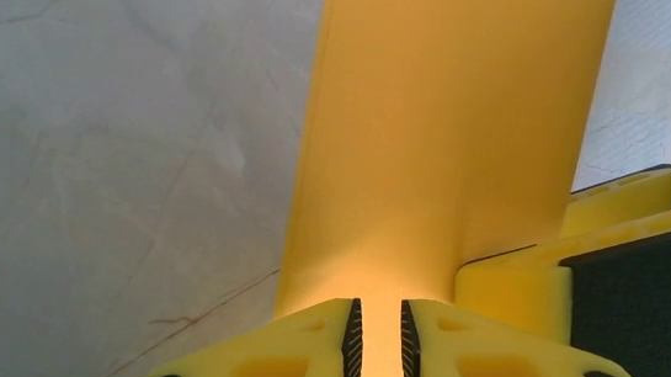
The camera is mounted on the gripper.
by how far is the orange-yellow paper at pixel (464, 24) above or below the gripper axis in the wrist cam image
(A) 2 inches up (B) 2 inches down
Answer:
A
After going 4.3 inches forward, am I still short of the orange-yellow paper?
(A) No (B) Yes
Answer:
A
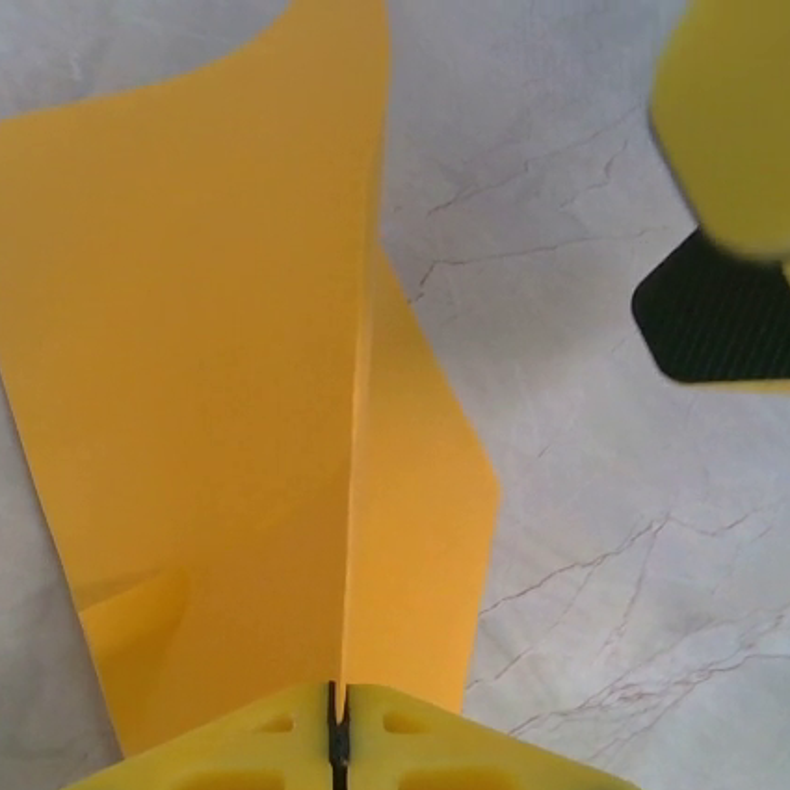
After going 0.98 inches forward, am I still short of the orange-yellow paper at pixel (263, 478)?
(A) No (B) Yes
Answer:
B
